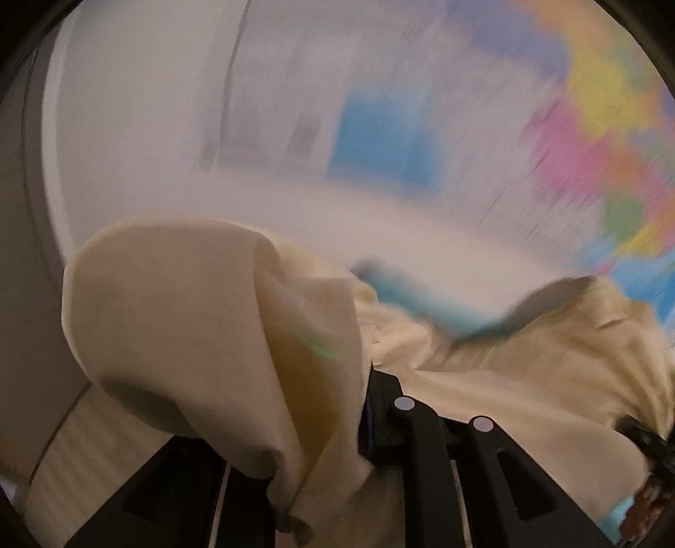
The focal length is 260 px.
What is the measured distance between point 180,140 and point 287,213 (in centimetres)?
17.8

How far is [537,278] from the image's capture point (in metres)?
0.220

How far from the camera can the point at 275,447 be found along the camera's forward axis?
0.189 ft

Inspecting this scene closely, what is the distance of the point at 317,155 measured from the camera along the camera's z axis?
225 millimetres

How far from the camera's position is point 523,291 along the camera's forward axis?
23.3cm

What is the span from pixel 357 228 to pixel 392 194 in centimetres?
5.0

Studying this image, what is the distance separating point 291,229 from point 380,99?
16.4 centimetres

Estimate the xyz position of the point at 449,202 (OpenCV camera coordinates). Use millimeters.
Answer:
(103, -80, 216)

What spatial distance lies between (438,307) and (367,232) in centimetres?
11.2

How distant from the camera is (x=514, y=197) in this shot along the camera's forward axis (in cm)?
19.1

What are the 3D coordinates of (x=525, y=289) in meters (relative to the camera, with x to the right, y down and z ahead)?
(0.205, 0.000, 0.232)

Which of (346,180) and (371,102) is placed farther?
(346,180)

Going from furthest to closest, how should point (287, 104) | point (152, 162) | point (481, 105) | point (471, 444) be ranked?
point (152, 162) > point (287, 104) > point (481, 105) > point (471, 444)

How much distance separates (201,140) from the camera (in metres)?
0.239

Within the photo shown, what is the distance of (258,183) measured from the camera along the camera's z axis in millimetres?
256

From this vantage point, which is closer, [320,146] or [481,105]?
[481,105]

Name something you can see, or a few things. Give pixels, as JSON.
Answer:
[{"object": "cream garment", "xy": [485, 371]}]

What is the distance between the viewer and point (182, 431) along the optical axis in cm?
6.0
